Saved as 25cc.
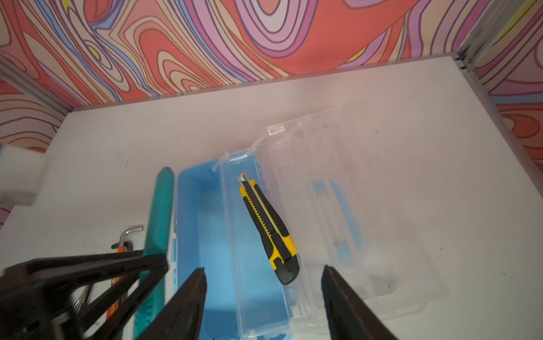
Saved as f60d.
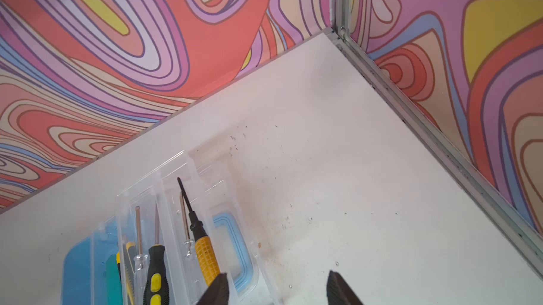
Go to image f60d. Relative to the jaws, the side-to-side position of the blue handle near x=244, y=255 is 49 mm left.
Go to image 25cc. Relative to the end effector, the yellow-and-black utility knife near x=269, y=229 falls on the right.
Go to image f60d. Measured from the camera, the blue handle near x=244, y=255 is 344 mm away.
